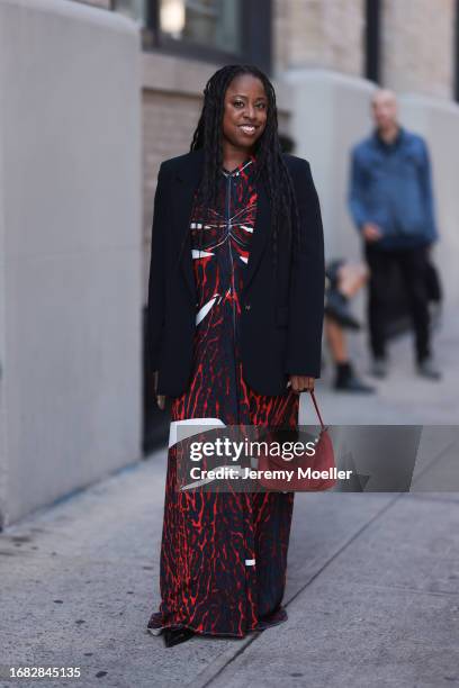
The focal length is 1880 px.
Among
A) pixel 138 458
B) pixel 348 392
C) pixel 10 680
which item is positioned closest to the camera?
pixel 10 680

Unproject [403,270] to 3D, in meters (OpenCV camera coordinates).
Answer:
(1.26, -0.54, 13.66)

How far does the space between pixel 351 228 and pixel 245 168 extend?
341 inches

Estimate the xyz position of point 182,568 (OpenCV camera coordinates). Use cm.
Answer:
(-15, 74, 620)

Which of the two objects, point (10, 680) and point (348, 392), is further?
point (348, 392)

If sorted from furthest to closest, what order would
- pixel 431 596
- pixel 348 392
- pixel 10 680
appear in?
1. pixel 348 392
2. pixel 431 596
3. pixel 10 680

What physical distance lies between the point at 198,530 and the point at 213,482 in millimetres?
163

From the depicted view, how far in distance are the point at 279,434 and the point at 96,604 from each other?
1063mm

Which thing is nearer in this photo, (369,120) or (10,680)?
(10,680)

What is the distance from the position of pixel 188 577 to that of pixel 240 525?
0.24 m

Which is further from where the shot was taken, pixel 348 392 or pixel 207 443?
pixel 348 392

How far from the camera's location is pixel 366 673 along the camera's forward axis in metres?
5.84

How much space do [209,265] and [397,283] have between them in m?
11.3

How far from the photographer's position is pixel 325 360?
14.1 m

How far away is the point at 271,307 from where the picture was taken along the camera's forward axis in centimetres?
606

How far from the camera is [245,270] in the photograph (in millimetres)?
6064

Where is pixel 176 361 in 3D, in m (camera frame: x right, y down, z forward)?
(-0.17, 0.06, 6.10)

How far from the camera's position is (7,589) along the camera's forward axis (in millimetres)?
7028

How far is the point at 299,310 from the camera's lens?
6088 millimetres

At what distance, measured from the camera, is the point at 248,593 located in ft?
20.5

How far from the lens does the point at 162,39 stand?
11351 millimetres

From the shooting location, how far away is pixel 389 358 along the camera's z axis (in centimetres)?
1506

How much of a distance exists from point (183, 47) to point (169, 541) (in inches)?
236
